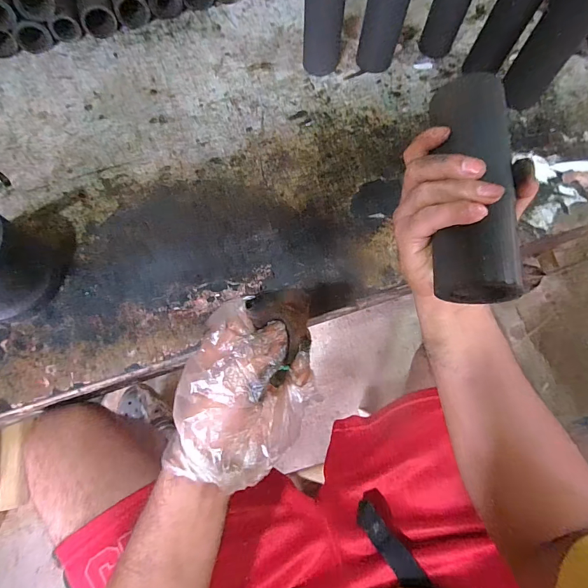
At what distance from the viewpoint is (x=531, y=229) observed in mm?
469

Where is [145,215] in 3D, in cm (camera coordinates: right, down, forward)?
(-20.1, -10.7, 46.7)

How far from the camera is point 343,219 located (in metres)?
0.47

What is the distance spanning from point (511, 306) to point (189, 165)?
35.15 inches

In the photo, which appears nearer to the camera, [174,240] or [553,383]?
[174,240]

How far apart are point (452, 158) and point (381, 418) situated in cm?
39.6

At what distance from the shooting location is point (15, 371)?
0.40m

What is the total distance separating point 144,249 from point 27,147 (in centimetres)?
26.1

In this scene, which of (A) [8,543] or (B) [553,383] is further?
(B) [553,383]

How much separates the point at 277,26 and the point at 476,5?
34.0cm

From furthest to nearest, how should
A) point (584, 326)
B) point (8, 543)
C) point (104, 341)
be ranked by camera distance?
1. point (584, 326)
2. point (8, 543)
3. point (104, 341)

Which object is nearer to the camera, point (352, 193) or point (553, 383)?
point (352, 193)

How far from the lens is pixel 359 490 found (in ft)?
1.49

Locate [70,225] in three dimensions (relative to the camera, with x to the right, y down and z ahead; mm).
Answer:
(-297, -92, 460)

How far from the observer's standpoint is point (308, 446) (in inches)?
35.71

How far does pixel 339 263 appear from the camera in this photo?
17.94 inches

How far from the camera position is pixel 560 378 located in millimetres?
949

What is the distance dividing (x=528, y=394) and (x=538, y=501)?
8.0 centimetres

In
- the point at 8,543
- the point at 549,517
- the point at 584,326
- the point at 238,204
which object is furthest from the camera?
the point at 584,326

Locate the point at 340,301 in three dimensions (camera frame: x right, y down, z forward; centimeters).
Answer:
(5.6, 0.8, 43.9)

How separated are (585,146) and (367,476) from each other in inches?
21.25

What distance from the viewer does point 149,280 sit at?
440 millimetres

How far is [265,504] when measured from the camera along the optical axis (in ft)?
1.47
